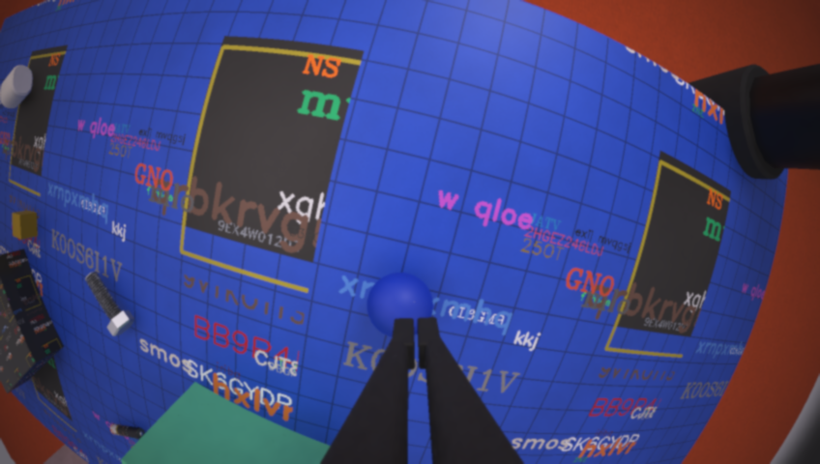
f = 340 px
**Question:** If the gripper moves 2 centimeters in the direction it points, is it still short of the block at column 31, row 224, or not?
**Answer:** yes

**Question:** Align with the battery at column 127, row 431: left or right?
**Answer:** left

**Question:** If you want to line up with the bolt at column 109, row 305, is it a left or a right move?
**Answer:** left

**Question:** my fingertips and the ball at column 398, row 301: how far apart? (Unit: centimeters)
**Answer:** about 2.8 centimeters

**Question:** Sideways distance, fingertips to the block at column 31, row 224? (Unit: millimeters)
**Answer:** 324 millimeters to the left

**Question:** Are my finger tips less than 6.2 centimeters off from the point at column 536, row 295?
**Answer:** no

